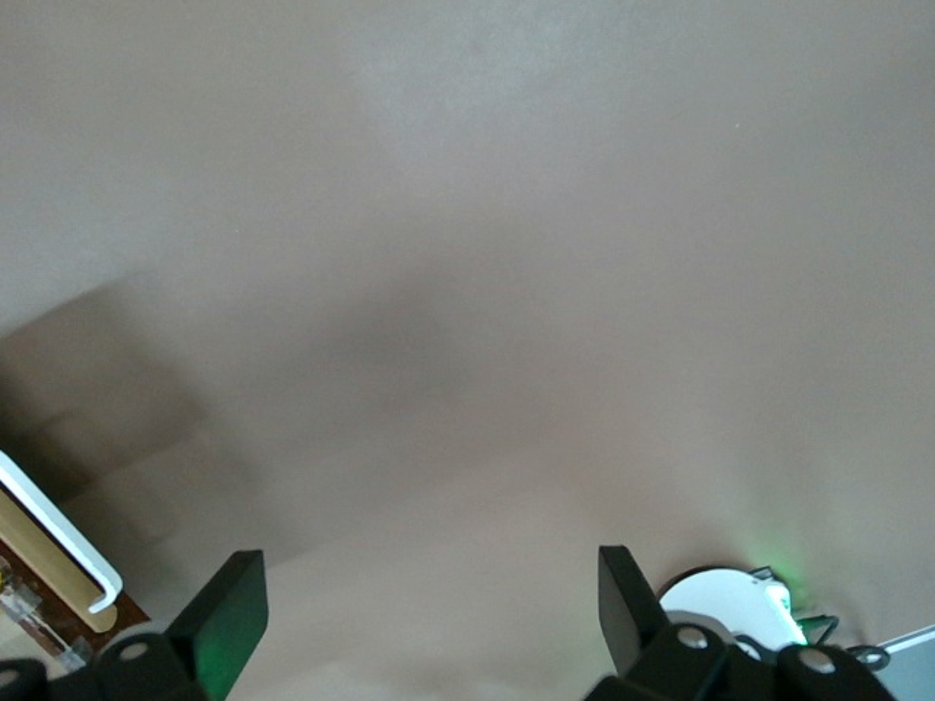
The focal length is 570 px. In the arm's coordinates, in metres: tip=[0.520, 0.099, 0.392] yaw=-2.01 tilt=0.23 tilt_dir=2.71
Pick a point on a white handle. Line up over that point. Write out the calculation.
White handle: pixel (15, 478)
Going straight down, the gripper lands at: (453, 275)
Offset right in the image ≈ -0.339 m
Offset up in the image ≈ -0.121 m
Image right, in the arm's axes = (cos(yaw), sin(yaw)) = (cos(-2.01), sin(-2.01)) = (-0.425, -0.905)
Image up, in the arm's axes = (-sin(yaw), cos(yaw)) = (0.905, -0.425)
Move = offset right × image right + offset up × image up = -0.339 × (-0.425, -0.905) + (-0.121) × (0.905, -0.425) = (0.035, 0.358) m
Target = tip + move = (0.520, 0.099) + (0.035, 0.358) = (0.555, 0.457) m
Distance to move = √(0.035² + 0.358²) = 0.360 m
Already lined up (within 0.02 m)? 0.360 ≥ 0.02, so no
